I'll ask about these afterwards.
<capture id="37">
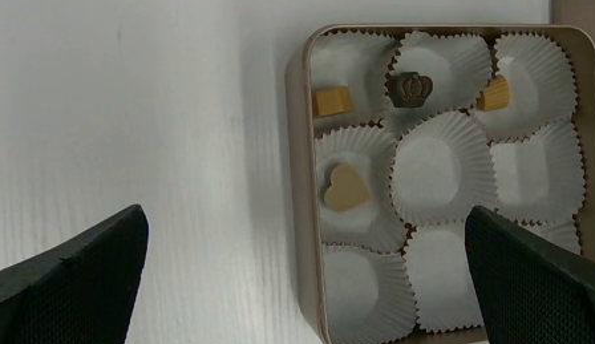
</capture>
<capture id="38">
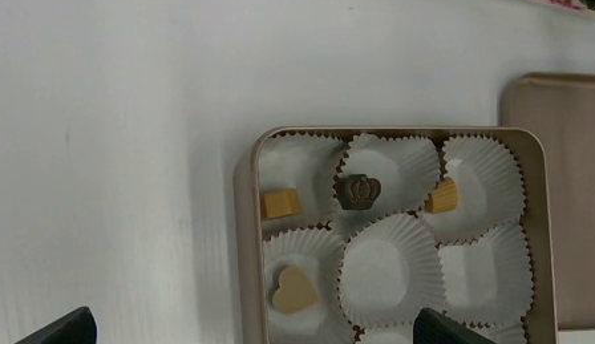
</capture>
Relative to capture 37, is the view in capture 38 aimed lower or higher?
higher

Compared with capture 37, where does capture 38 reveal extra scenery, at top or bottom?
top

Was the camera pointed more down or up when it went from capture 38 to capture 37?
down

